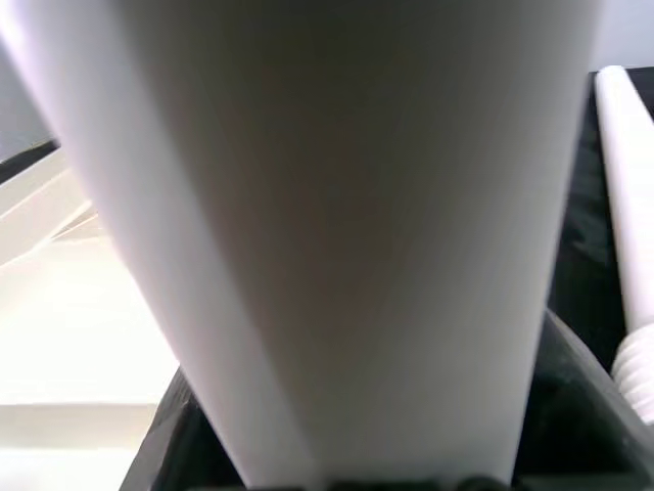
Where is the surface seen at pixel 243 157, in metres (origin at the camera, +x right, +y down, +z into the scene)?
(-0.009, -0.009, 0.044)

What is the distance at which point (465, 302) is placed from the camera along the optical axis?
0.171ft

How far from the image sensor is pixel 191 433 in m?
0.066

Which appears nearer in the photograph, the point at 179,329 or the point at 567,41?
the point at 567,41

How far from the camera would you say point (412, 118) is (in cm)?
4.1

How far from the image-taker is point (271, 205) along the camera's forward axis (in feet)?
0.151

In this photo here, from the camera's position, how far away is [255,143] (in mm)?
43

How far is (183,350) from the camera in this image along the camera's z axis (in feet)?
0.211

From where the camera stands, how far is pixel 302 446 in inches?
2.54

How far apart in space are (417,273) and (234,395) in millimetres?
35

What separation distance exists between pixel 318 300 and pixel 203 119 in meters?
0.024

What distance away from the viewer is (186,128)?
0.044 m

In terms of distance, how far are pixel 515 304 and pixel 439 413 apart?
0.065 ft

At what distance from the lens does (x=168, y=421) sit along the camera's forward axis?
6.8 centimetres

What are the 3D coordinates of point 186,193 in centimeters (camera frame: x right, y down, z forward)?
(-1.7, -0.5, 4.8)

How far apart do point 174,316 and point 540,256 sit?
52mm

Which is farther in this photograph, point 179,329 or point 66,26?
point 179,329

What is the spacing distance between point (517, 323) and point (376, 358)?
0.069ft

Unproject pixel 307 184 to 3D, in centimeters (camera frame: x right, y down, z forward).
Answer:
(-0.2, -0.6, 4.4)

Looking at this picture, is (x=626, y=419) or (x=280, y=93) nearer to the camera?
(x=280, y=93)

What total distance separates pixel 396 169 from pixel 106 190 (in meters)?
0.037
